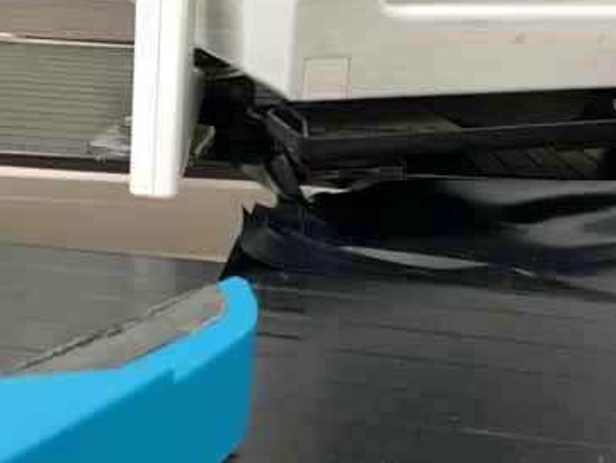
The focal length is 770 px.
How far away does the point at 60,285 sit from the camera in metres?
0.243

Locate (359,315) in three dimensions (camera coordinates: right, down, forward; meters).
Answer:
(0.016, 0.027, 0.249)

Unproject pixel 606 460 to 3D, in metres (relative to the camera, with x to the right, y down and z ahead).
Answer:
(0.073, 0.056, 0.201)

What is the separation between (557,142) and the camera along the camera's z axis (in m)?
0.327

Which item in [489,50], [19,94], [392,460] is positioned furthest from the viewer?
[19,94]

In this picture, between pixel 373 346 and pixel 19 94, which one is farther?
pixel 19 94

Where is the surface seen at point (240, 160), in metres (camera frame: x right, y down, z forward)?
(-0.029, -0.031, 0.330)

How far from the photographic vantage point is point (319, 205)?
0.304 meters

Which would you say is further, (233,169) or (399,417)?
(233,169)

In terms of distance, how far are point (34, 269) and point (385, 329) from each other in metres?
0.116

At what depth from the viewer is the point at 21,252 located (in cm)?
26.0

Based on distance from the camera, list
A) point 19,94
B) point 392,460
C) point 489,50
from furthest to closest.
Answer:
point 19,94 → point 489,50 → point 392,460

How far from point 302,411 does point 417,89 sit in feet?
0.411

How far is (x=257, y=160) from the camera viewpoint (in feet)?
1.086

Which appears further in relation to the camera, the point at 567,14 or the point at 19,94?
the point at 19,94

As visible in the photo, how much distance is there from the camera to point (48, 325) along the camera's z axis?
0.731ft

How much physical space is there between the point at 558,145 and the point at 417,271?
0.312 ft

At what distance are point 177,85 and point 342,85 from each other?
0.183 feet

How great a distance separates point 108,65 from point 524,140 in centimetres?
26.7

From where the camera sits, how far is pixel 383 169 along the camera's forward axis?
0.311 m

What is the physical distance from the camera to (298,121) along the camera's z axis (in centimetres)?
28.2

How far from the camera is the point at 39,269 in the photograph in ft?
0.821

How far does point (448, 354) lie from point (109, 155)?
0.172 meters
